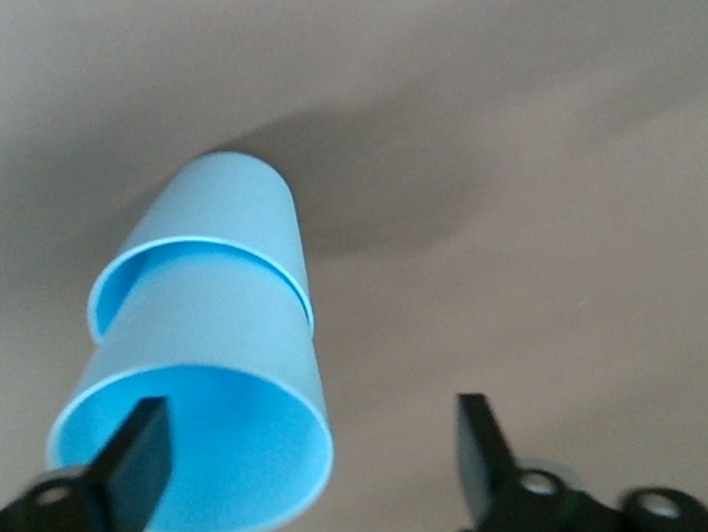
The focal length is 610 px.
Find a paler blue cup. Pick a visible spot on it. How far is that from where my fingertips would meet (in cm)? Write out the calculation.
Where the fingertips would meet: at (316, 412), depth ~ 16.4 cm
Paler blue cup: at (201, 319), depth ~ 16.5 cm
Forward = object depth - fingertip depth = 16.5 - 16.4 = 0.1 cm
Right of the fingertips ~ -3.2 cm
Down from the fingertips ~ -2.5 cm
Straight-line distance = sqrt(forward**2 + right**2 + down**2) = sqrt(0.1**2 + (-3.2)**2 + (-2.5)**2) = 4.1 cm
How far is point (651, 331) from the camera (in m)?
0.343
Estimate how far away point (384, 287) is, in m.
0.319
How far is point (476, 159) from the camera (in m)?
0.284
